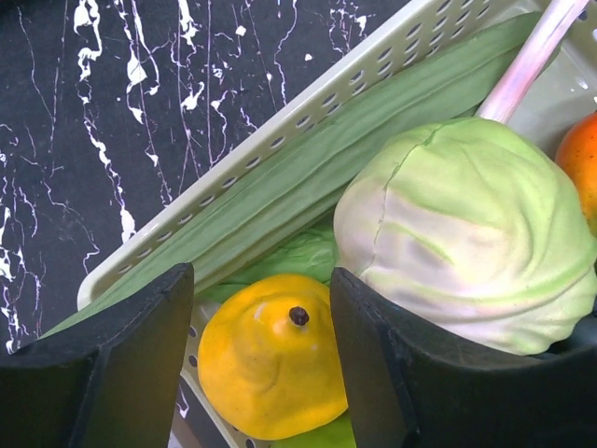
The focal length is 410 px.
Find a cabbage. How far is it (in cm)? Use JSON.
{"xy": [466, 240], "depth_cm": 11.8}
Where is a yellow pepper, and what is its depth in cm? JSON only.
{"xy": [269, 368], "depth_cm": 14.6}
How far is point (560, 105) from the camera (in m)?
0.210
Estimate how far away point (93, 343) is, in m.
0.076
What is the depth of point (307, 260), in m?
0.203
